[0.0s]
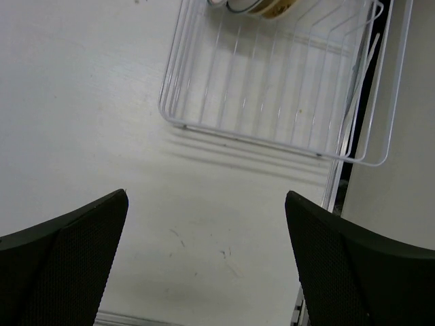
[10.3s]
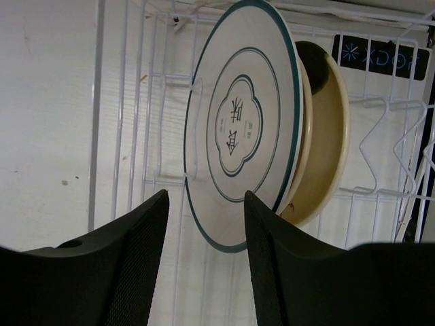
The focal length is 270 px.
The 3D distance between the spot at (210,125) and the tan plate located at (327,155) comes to 12 centimeters.
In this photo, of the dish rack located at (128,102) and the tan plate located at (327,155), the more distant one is the dish rack.
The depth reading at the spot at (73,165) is 30 centimeters.
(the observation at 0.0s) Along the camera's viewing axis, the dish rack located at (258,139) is 45 centimeters out.
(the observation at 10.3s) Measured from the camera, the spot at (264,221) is 10 centimeters away.
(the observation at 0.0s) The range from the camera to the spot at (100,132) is 41 centimeters.
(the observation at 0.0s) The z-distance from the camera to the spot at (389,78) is 45 centimeters.
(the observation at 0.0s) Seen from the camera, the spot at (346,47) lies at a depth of 47 centimeters.
